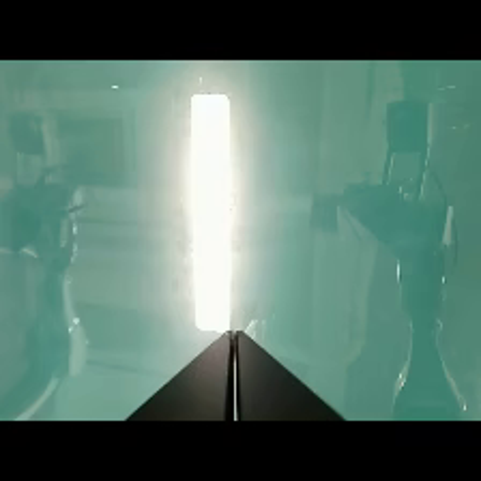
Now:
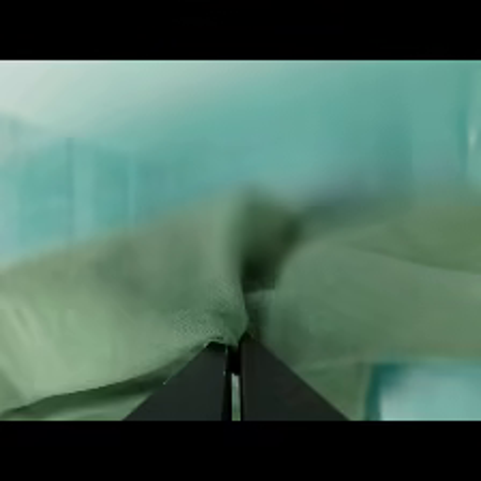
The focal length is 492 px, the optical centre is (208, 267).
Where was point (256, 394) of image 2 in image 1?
on the gripper
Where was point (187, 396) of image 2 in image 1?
on the gripper
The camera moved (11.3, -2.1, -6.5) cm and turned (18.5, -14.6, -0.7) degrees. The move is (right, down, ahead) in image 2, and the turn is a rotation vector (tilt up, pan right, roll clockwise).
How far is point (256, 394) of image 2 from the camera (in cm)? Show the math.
Match in image 1: it moves with the camera, so can't triangulate
Depth ≈ 11.9 cm
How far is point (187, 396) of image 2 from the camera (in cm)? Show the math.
Match in image 1: it moves with the camera, so can't triangulate
Depth ≈ 11.7 cm
